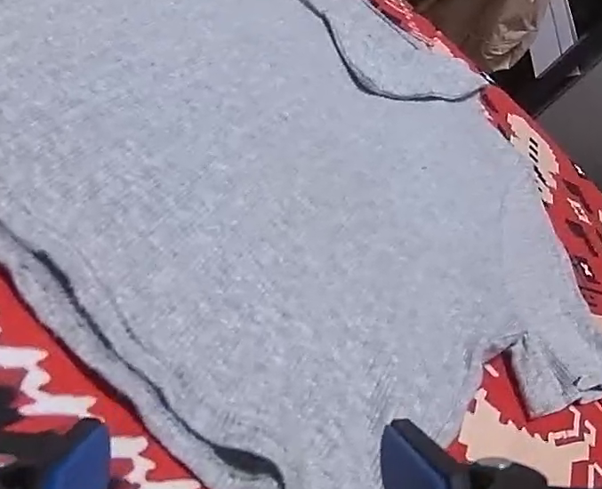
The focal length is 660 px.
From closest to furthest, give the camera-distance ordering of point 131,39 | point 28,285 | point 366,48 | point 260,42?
point 28,285 → point 131,39 → point 260,42 → point 366,48

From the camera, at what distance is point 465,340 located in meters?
0.298

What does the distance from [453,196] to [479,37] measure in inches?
35.50

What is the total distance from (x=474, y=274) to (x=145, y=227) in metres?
0.188

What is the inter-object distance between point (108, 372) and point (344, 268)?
12.4 centimetres

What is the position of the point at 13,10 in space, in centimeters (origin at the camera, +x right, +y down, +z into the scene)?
(-11.9, -10.0, 24.7)

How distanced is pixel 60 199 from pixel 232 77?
135 mm

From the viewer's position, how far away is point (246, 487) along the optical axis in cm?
18.6

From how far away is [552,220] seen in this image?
489mm

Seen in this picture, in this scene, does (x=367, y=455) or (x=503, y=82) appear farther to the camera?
(x=503, y=82)

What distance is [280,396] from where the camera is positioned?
21.5 cm

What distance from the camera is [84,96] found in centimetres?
24.3

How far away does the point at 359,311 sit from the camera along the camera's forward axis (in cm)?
26.6

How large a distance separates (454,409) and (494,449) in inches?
1.35

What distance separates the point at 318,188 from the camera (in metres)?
0.303

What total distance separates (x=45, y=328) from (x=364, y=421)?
116 mm

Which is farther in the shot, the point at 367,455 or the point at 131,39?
the point at 131,39

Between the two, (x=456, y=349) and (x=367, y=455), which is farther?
(x=456, y=349)

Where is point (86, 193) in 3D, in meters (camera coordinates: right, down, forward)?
(-0.072, -0.018, 0.215)

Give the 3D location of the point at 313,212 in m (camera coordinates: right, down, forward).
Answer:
(0.005, -0.014, 0.288)

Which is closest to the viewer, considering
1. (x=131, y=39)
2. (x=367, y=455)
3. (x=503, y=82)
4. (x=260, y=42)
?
(x=367, y=455)

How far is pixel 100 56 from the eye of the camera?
0.866ft

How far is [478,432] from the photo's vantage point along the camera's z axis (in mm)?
275
